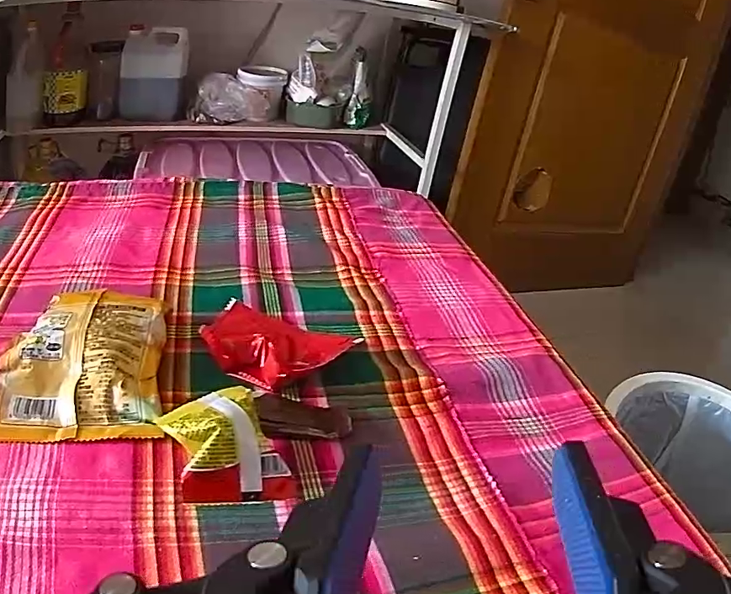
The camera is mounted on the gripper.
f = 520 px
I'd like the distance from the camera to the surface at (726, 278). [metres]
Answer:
1.983 metres.
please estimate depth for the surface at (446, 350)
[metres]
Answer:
0.336 metres.
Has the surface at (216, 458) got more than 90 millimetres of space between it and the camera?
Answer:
Yes.
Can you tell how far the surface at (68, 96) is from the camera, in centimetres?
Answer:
98.3 centimetres.
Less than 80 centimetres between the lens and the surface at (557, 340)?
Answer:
No.
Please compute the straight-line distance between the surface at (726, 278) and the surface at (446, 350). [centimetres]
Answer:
230.5 centimetres.
